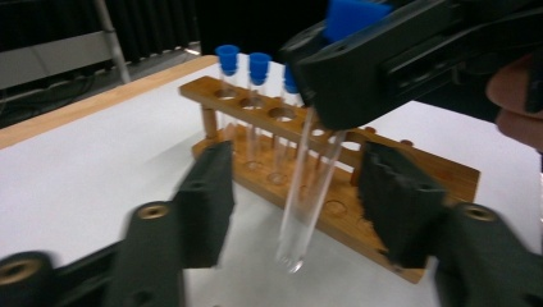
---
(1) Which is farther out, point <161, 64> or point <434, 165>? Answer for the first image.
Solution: Point <161, 64>
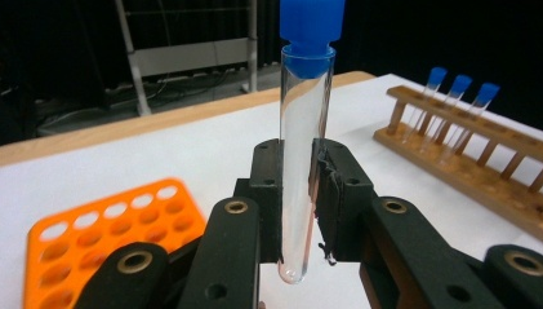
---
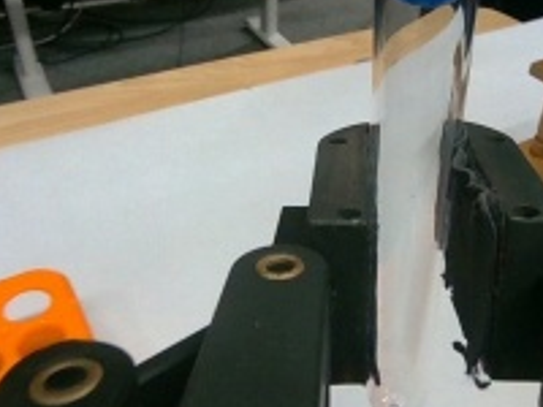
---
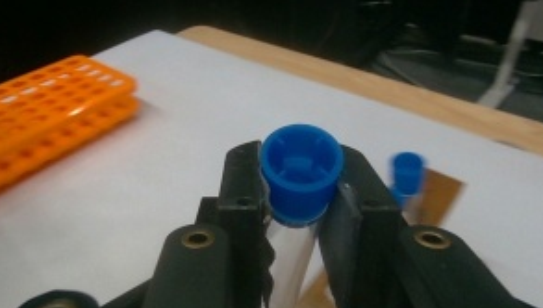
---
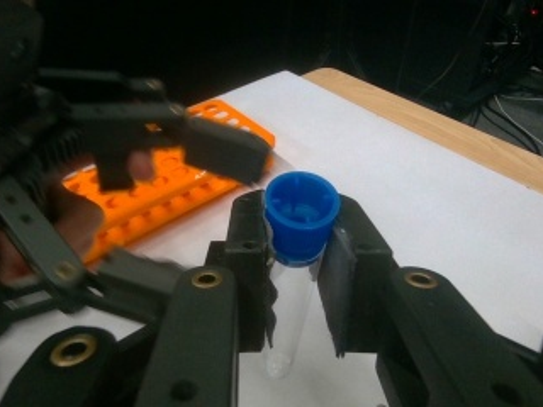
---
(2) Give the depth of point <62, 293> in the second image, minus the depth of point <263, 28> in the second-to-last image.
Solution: -1.551 m
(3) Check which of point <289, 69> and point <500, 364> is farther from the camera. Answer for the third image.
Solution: Point <289, 69>
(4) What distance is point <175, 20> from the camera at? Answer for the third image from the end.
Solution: About 2.121 m
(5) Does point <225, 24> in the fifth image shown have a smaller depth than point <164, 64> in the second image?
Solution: Yes
